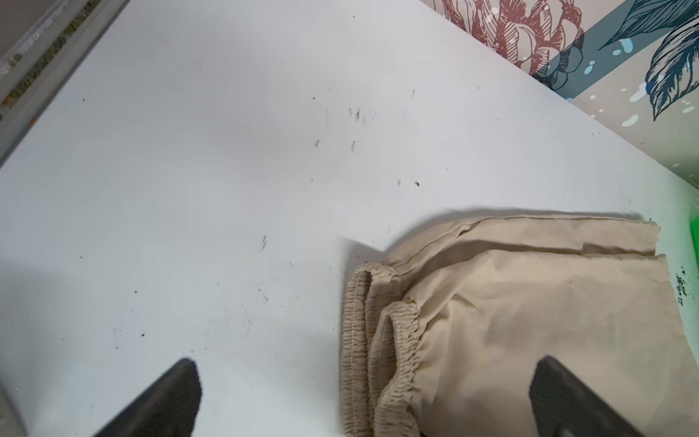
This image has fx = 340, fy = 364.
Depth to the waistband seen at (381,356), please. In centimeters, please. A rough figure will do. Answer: 30 cm
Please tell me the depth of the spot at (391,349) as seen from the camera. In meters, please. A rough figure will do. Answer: 0.30 m
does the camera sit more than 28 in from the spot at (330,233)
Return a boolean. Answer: False
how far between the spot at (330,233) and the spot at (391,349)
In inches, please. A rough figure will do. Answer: 4 in
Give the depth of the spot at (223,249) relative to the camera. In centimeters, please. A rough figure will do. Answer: 29 cm
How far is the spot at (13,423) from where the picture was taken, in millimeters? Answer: 224 mm
